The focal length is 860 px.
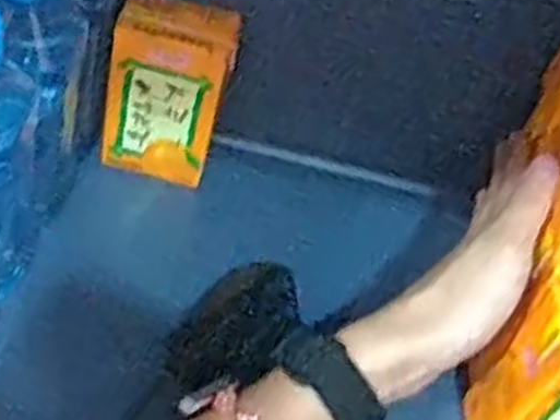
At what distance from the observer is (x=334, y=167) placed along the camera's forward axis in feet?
1.909

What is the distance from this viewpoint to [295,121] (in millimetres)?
571

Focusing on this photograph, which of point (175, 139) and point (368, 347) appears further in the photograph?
point (175, 139)

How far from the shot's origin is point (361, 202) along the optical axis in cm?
58.6

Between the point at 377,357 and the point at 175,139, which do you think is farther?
the point at 175,139

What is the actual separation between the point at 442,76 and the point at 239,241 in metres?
0.162

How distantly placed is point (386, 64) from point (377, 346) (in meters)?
0.228

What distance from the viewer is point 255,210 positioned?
0.581 meters

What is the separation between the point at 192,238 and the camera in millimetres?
576

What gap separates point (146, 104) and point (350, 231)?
165 mm

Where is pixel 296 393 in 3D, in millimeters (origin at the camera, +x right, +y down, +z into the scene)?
(4, 79, 381)

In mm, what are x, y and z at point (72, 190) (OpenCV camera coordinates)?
(-132, -12, 530)

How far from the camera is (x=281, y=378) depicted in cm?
38.6

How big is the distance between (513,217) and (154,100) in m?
0.205

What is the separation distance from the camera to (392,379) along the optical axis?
40.0 centimetres

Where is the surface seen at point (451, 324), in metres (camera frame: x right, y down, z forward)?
(0.070, 0.050, 0.404)

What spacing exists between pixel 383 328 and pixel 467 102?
21.5 cm

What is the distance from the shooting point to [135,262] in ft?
1.854

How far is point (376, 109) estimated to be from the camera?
574mm
